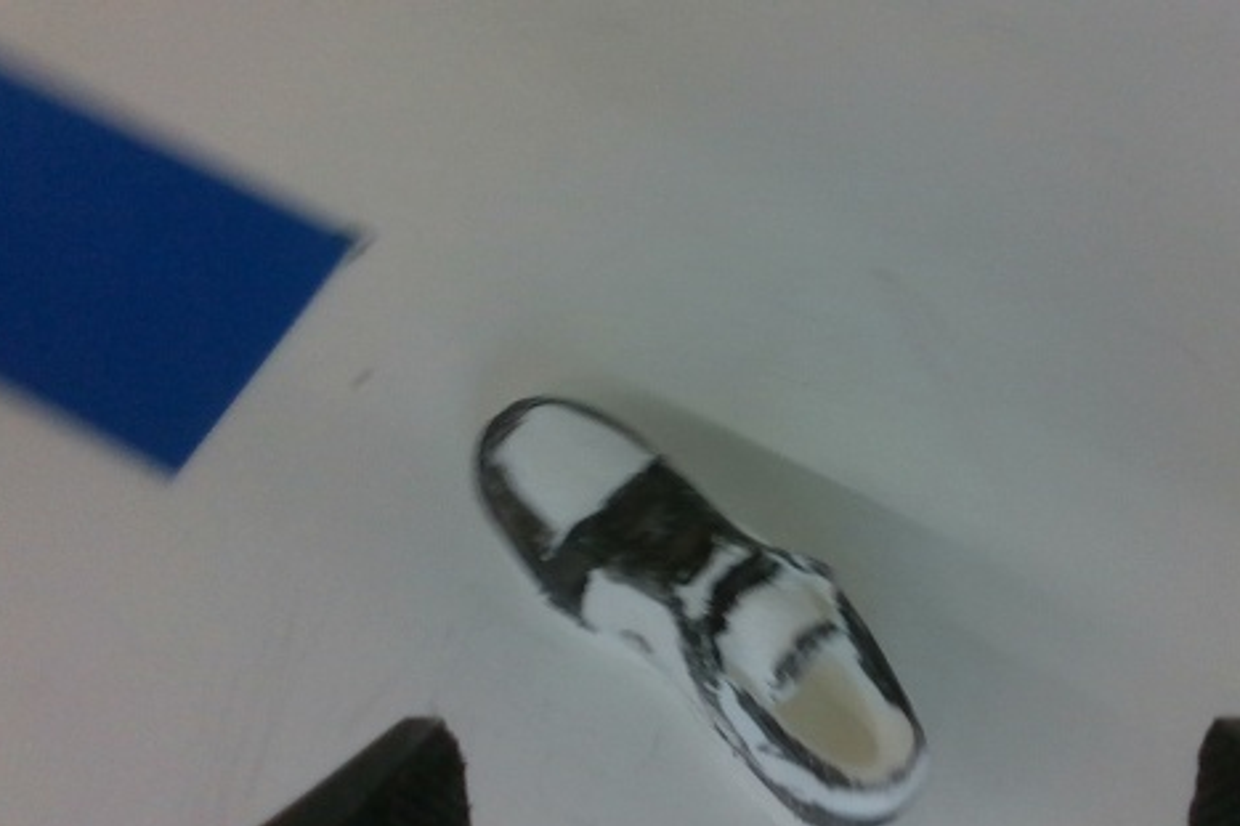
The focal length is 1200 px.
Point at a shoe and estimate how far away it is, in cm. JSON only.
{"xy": [697, 612], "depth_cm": 31.8}
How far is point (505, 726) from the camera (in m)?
0.340
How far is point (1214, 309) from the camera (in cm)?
45.1
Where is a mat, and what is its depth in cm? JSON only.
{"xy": [83, 253], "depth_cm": 37.6}
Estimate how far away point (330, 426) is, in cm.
36.8
